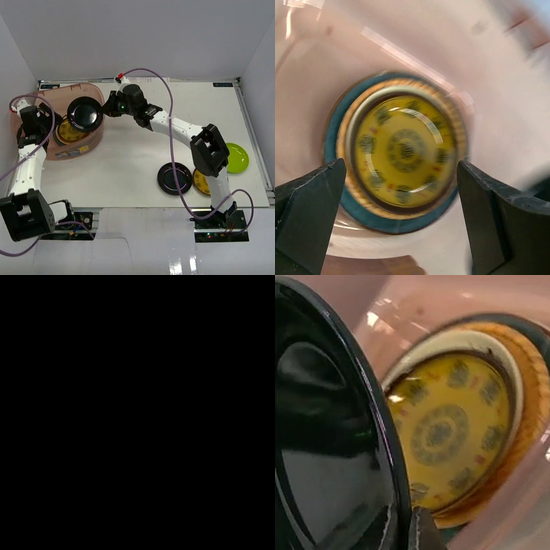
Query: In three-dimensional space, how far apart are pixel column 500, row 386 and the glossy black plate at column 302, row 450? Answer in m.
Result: 0.182 m.
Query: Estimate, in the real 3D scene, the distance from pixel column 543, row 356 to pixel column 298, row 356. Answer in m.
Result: 0.205 m.
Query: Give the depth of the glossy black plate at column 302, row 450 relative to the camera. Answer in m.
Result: 0.214 m.
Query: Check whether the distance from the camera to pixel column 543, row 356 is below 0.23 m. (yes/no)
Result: No.
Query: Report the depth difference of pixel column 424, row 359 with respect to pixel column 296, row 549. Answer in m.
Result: 0.188 m.
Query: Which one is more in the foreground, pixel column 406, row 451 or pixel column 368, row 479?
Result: Pixel column 368, row 479.
